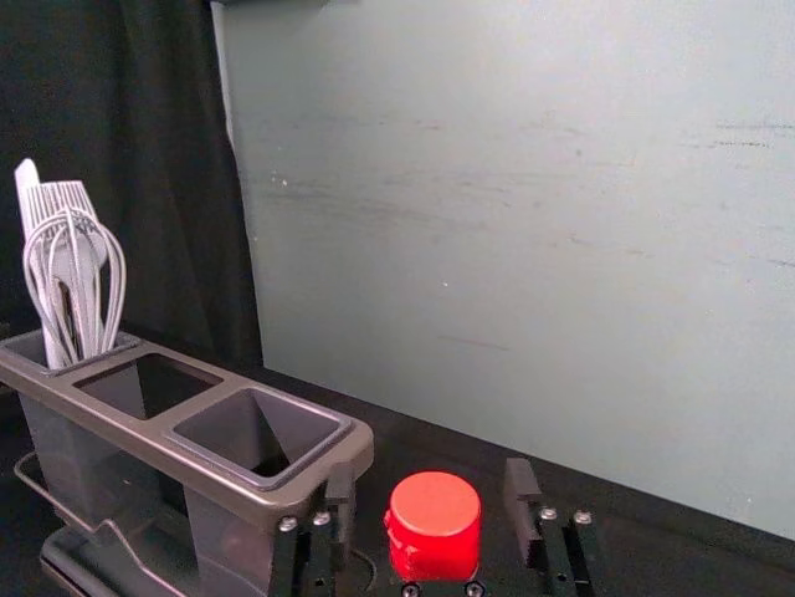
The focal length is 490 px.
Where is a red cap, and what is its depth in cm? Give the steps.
Pixel: (434, 526)
Edge pixels: (387, 531), (481, 523)
Span in pixels = sqrt((481 - 387)**2 + (531 - 523)**2) = 94 px
True span ~ 2.9 cm
Depth = focal length * true span / span in pixels = 490 * 2.9 / 94 = 15.1 cm
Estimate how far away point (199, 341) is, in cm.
98.1
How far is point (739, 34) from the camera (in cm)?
51.3
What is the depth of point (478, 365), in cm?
79.4
